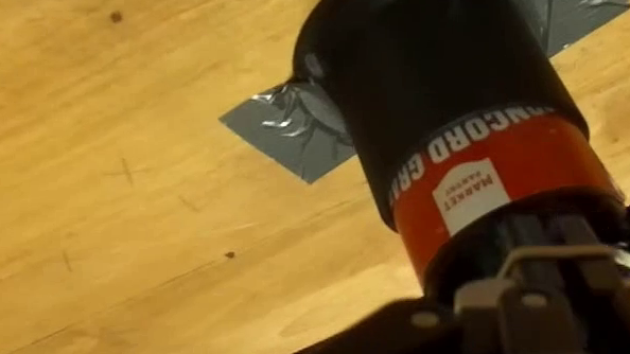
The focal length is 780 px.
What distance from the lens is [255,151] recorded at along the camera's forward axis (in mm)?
340

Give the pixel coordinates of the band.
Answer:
(557, 251)

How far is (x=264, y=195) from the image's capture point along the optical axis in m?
0.372

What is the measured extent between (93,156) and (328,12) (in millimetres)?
112

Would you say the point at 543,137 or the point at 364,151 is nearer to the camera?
the point at 543,137

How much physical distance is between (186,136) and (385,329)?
0.219 m

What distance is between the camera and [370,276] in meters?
0.472

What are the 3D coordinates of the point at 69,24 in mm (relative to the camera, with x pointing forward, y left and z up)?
(258, 77, 49)

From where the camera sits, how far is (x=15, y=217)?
33.6cm

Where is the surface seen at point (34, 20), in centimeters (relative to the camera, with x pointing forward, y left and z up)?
(25.3, 8.6, 4.9)

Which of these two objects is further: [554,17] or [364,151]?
[554,17]

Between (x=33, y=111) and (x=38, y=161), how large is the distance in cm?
3.0

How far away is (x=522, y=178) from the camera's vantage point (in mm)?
221

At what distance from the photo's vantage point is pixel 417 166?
0.240 m

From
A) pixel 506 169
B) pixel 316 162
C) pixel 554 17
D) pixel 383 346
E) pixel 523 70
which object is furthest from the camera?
pixel 316 162

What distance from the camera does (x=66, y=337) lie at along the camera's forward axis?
433 millimetres

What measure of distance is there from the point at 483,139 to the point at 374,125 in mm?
42

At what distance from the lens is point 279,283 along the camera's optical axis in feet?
1.471
